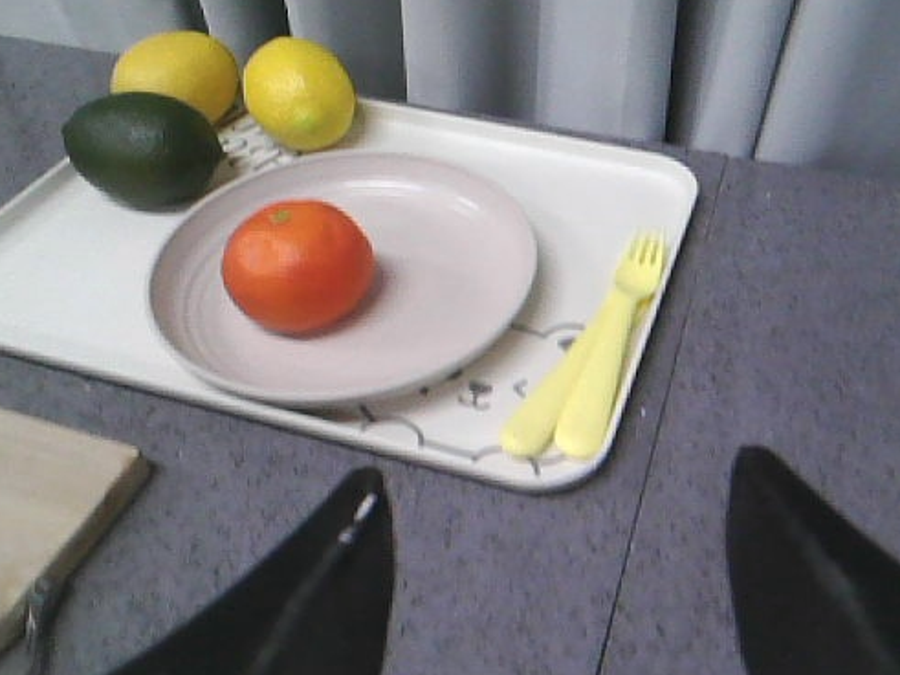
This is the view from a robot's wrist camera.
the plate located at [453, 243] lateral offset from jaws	0.059 m to the left.
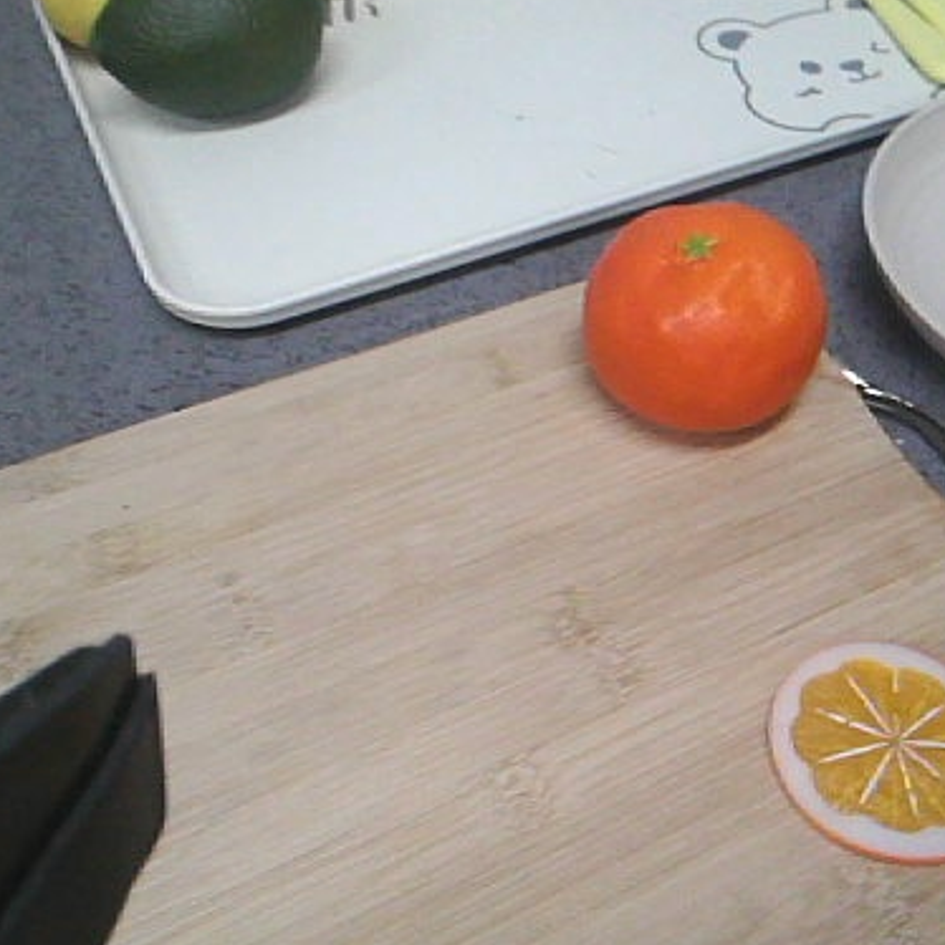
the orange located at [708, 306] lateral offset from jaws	0.039 m to the right.
